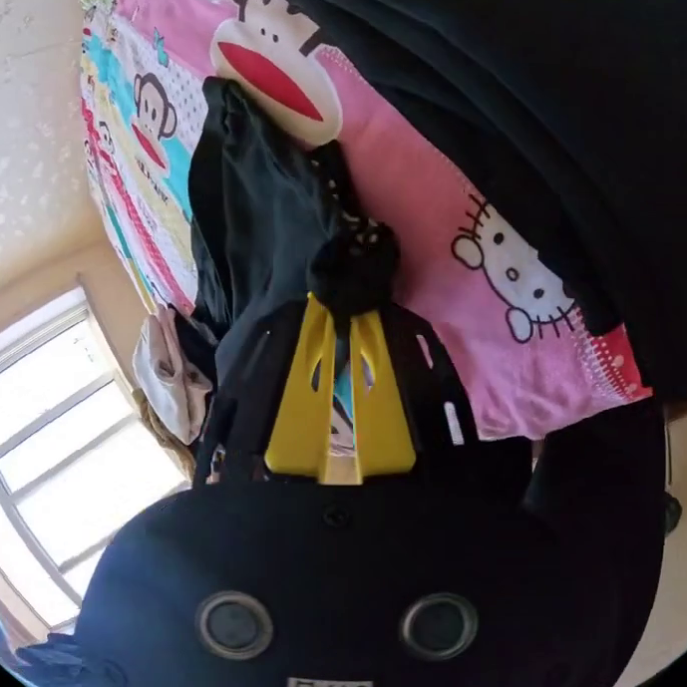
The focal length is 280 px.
whether the point at column 116, row 446 is farther from the viewer than the point at column 332, row 133
True or false?
True.
Along the viewing direction, how far away is the point at column 447, row 204? Report lengths in cm.
13 centimeters or so.
From the camera, how far is the point at column 558, row 251? Report lengths in cm.
It's about 9 centimeters away.
what's the gap in depth from the point at column 429, row 81 to the point at column 359, row 99
Report lengths in cm.
It's 3 centimeters farther away.
Depth of the point at column 519, row 190 from the viewer? Report lengths in cm.
It's roughly 9 centimeters from the lens.
Q: distance between the point at column 429, row 81 and the point at column 447, row 204? Report lengths in cm.
approx 6 centimeters
